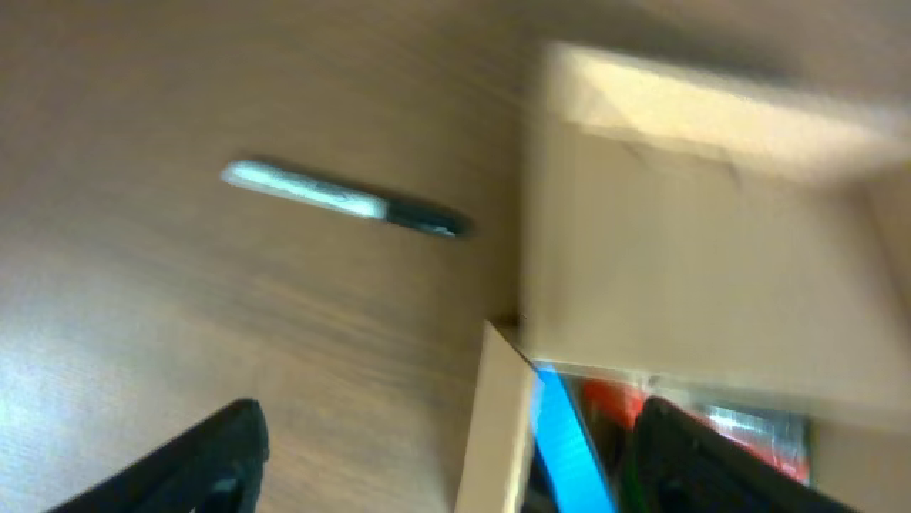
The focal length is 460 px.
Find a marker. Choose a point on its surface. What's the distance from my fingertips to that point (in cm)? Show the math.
Where the fingertips would meet: pixel (452, 421), depth ≈ 9.5 cm
Marker: pixel (254, 175), depth ≈ 26.4 cm
Forward = object depth − fingertip depth = 26.4 − 9.5 = 16.9 cm
Right of the fingertips ≈ -11.5 cm
Down from the fingertips ≈ -8.0 cm
Total distance = √(forward² + right² + down²) = √(16.9² + (-11.5)² + (-8.0)²) = 22.0 cm
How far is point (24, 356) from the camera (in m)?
0.26
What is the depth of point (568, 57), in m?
0.21
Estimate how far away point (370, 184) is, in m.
0.28
